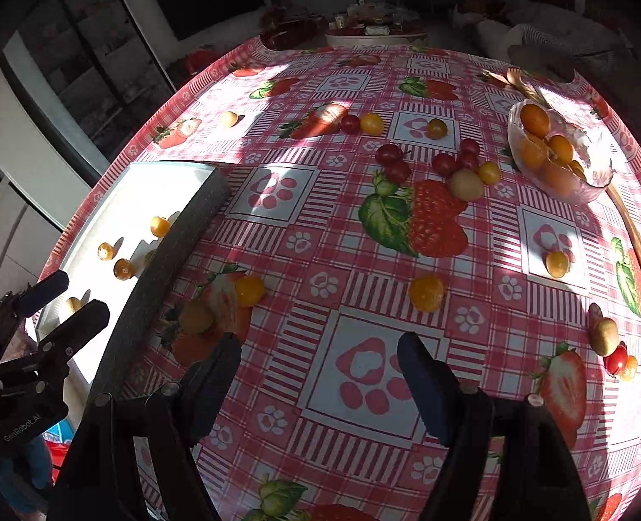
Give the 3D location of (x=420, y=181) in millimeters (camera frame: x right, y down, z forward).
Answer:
(83, -66, 196)

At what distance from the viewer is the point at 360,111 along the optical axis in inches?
10.54

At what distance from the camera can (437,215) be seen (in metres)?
0.177

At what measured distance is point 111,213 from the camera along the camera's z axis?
27.2 cm

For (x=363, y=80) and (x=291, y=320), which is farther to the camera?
(x=363, y=80)

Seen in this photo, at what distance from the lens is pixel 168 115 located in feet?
1.114

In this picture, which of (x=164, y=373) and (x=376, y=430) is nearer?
(x=376, y=430)

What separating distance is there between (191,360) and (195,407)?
11.6 centimetres

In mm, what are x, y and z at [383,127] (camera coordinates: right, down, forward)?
(63, -132, 227)

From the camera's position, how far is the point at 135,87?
1.185m

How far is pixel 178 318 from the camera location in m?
0.178

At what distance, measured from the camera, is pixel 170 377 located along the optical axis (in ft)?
0.509

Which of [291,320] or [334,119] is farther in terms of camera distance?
[334,119]

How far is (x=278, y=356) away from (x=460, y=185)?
17.5cm

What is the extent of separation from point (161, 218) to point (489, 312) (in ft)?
0.927

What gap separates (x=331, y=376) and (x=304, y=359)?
19 mm

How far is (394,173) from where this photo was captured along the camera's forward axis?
0.191 metres

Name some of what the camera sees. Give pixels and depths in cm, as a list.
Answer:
- tan fruit (195,316): 15.7 cm
- tray (165,251): 18.2 cm
